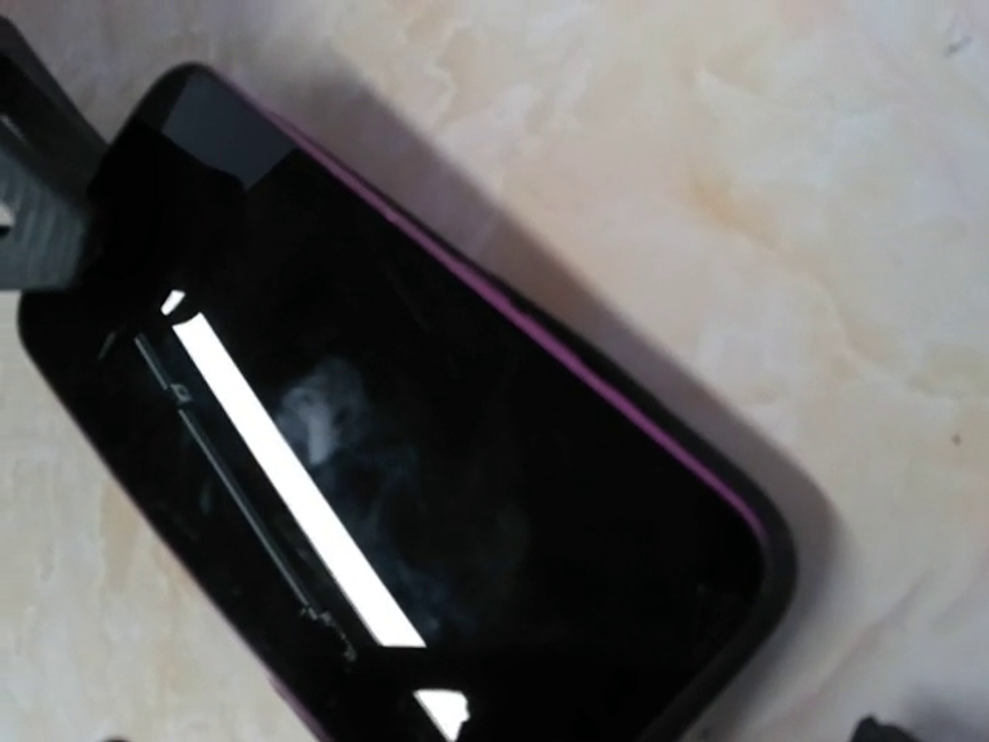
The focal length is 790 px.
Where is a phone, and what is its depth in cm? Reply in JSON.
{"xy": [458, 532], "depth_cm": 11.2}
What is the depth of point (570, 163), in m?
0.138
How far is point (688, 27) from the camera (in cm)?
13.3
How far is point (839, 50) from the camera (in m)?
0.120
